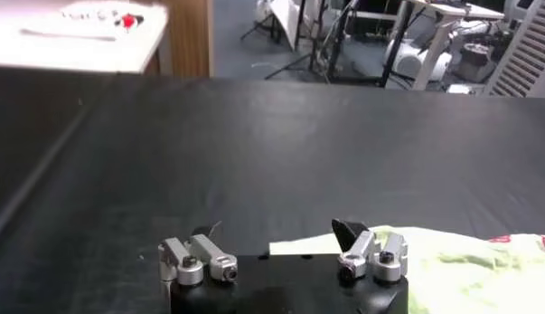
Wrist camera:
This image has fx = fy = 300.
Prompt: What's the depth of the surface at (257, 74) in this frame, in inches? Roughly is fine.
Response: approximately 100 inches

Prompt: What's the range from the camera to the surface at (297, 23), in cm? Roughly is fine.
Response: approximately 311 centimeters

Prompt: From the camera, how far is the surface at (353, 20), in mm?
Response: approximately 3768 millimeters

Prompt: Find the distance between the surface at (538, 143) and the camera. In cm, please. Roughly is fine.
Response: approximately 51 centimeters

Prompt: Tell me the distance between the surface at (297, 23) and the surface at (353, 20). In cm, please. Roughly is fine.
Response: approximately 106 centimeters

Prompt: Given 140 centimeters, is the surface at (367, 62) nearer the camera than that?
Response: nope

